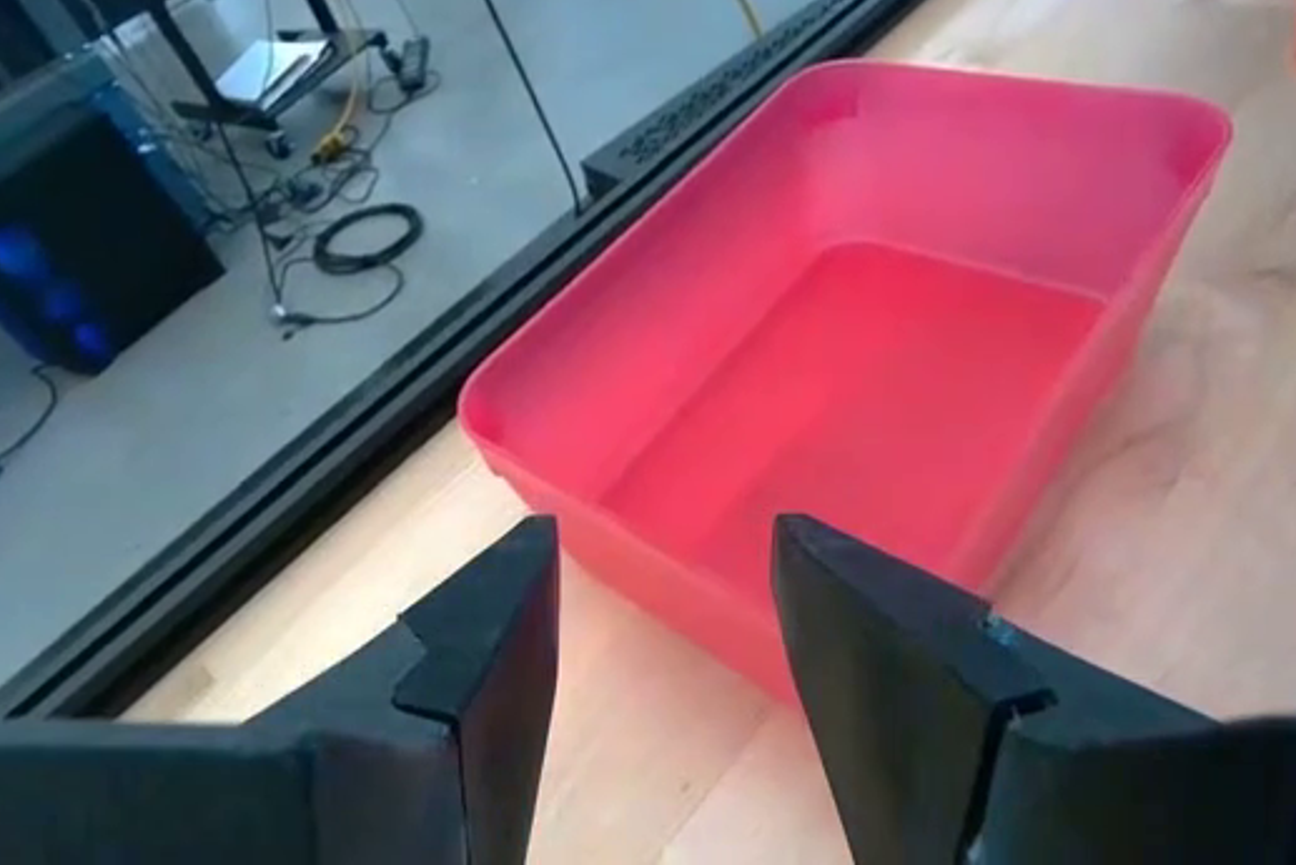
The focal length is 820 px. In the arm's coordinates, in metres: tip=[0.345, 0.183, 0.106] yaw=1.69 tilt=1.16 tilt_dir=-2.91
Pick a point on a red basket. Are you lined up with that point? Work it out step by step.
Red basket: at (883, 339)
Where the gripper would land if it went straight down: (751, 840)
Gap right in the picture ≈ 0.065 m
Gap up in the picture ≈ 0.149 m
Picture right, in the arm's axes = (cos(yaw), sin(yaw)) = (cos(1.69), sin(1.69)) = (-0.119, 0.993)
Picture up, in the arm's axes = (-sin(yaw), cos(yaw)) = (-0.993, -0.119)
Move = gap right × picture right + gap up × picture up = 0.065 × (-0.119, 0.993) + 0.149 × (-0.993, -0.119) = (-0.156, 0.047) m
New position = tip + move = (0.345, 0.183) + (-0.156, 0.047) = (0.189, 0.230) m
Distance to move = √((-0.156)² + 0.047²) = 0.163 m
Lined up (within 0.02 m)? 0.163 ≥ 0.02, so no
